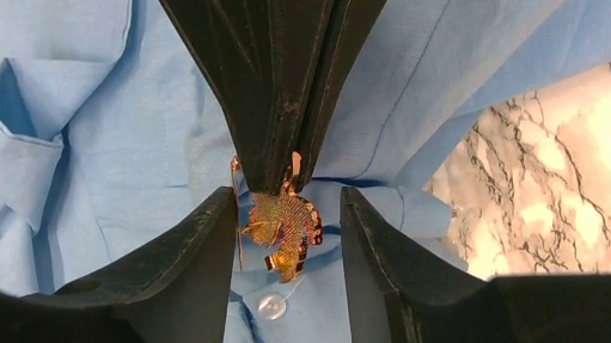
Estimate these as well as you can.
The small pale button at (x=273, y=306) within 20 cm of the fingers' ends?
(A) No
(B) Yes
(B) Yes
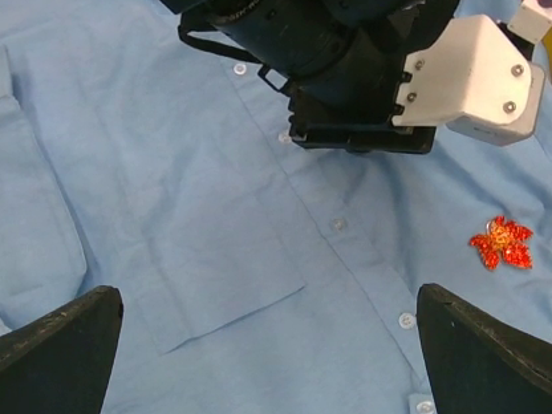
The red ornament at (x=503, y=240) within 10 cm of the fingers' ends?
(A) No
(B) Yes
(A) No
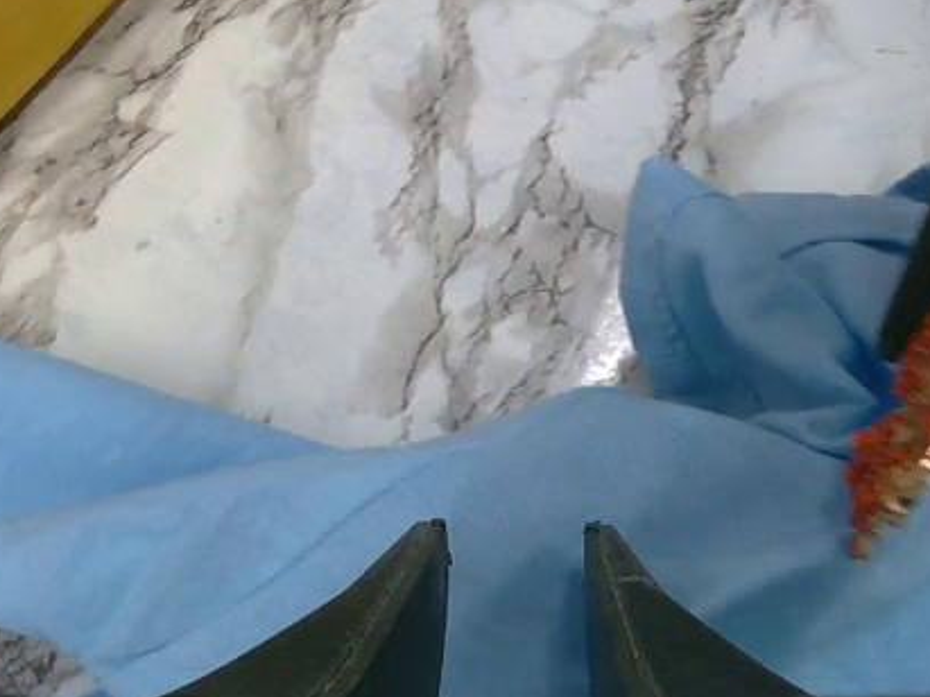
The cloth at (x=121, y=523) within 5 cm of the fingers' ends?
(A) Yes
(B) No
(B) No
